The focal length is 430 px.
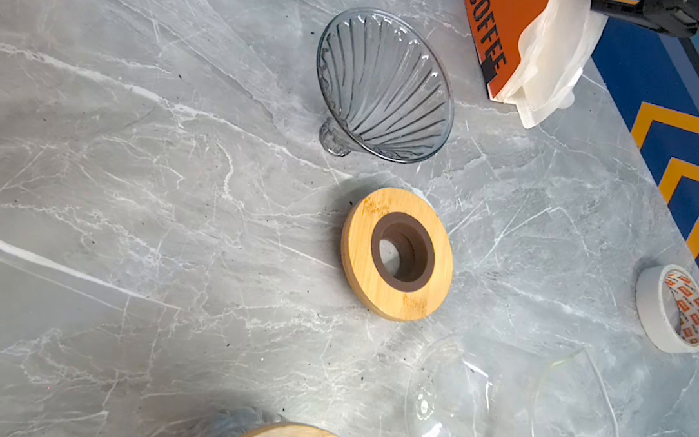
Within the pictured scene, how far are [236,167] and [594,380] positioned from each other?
40.1 cm

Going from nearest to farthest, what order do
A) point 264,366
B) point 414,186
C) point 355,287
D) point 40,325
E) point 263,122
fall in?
point 40,325, point 264,366, point 355,287, point 263,122, point 414,186

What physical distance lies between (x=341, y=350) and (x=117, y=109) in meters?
0.23

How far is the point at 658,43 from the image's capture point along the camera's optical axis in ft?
2.02

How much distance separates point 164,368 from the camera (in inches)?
10.33

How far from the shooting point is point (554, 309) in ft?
1.48

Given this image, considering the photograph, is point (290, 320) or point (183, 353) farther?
point (290, 320)

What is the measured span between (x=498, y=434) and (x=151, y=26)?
1.370ft

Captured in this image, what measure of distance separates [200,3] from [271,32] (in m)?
0.06

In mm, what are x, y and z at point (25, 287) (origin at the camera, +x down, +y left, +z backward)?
(38, 190, -237)

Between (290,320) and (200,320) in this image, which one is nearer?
(200,320)

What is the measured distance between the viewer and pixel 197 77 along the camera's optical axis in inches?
12.85

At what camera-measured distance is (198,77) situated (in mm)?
327

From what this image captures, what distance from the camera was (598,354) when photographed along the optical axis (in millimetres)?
467

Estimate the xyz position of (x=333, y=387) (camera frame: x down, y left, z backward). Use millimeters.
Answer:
(116, 13, -315)

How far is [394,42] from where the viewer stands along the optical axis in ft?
1.09

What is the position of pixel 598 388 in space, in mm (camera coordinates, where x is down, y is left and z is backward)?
(161, -247, -453)

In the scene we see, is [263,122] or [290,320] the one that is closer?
[290,320]

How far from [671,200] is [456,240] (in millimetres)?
448

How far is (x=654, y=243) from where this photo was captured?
1.874 ft

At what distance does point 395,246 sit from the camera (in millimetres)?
369

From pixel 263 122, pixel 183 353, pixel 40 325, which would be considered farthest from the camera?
pixel 263 122

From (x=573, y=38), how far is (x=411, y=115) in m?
0.20
